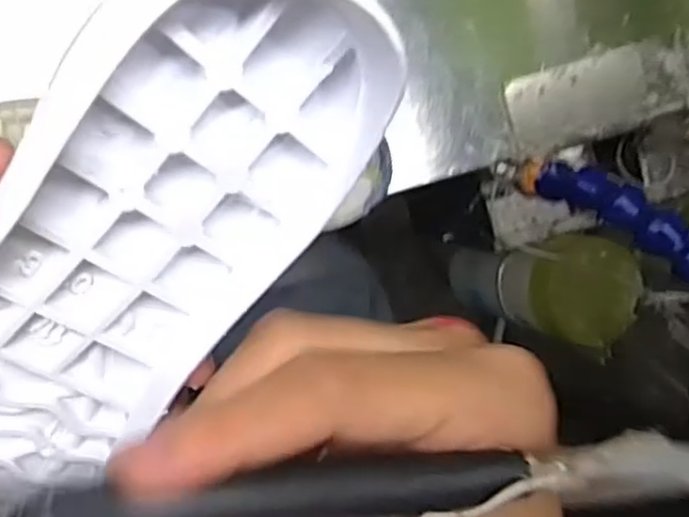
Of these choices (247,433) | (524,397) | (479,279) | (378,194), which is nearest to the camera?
(247,433)

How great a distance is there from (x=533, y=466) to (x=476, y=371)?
2.1 cm

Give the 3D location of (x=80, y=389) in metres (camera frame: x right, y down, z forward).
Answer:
(-0.070, 0.035, 0.172)

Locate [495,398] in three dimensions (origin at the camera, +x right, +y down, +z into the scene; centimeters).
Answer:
(3.0, 2.9, 15.5)

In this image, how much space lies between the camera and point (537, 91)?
43.4cm

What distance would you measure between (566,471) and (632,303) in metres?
0.39

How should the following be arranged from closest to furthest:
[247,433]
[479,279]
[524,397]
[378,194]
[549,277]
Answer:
[247,433], [524,397], [378,194], [549,277], [479,279]

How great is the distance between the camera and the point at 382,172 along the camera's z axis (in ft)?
1.28

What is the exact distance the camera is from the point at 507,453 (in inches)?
6.08

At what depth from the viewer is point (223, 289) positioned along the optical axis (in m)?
0.16

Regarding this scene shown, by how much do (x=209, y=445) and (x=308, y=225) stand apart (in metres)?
0.05

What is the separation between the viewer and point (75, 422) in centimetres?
17.8

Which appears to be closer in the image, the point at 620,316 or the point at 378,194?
the point at 378,194

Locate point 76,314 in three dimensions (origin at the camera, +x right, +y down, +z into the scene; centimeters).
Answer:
(-6.4, 1.4, 15.6)

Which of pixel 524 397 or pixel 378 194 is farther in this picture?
pixel 378 194

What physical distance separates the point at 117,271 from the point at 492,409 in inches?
3.40

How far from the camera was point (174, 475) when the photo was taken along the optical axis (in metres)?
0.14

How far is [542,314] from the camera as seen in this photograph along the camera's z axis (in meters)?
0.49

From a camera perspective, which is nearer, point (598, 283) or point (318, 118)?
point (318, 118)

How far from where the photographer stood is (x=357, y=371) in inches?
5.82

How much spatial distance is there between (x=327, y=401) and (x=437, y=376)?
0.082 feet

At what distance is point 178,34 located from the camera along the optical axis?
128mm

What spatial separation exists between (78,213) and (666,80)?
1.356 ft
